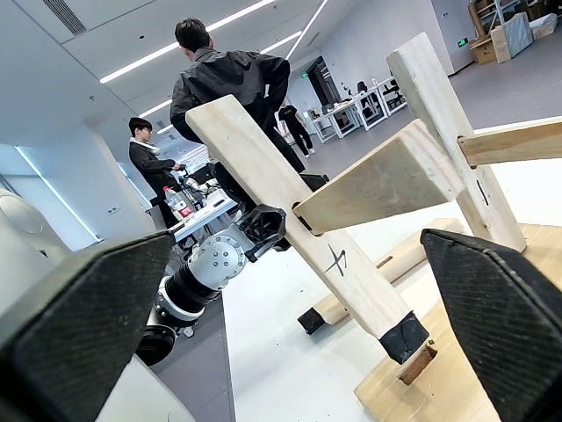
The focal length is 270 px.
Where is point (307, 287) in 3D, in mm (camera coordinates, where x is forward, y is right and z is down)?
(443, 27, 106)

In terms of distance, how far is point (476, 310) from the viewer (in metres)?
0.07

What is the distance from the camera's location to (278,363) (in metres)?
0.33

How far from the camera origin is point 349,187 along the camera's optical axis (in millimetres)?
148

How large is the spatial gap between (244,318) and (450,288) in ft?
1.43

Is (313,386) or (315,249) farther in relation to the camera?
(313,386)

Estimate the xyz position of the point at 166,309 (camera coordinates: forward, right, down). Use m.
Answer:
(0.325, -0.153, 0.105)

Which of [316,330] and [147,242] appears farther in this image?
[316,330]

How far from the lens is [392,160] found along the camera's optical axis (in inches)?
4.74

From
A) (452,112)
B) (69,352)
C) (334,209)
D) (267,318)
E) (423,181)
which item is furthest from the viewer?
(267,318)

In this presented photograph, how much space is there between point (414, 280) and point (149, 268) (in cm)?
31.4

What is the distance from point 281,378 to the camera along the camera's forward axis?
0.31 metres

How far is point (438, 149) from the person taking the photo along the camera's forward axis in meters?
0.12

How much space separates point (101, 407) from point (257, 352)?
337 mm

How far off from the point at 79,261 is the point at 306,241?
15.0 cm

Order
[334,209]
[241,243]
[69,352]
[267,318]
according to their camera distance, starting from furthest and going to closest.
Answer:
[267,318] → [241,243] → [334,209] → [69,352]

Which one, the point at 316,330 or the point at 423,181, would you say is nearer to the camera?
the point at 423,181

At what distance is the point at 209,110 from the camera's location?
19.9cm

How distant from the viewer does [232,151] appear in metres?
0.20

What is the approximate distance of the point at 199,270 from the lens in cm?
32.0

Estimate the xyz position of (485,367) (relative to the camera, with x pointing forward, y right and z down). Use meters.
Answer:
(0.069, 0.050, 0.037)

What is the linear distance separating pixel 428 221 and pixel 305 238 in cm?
28.9
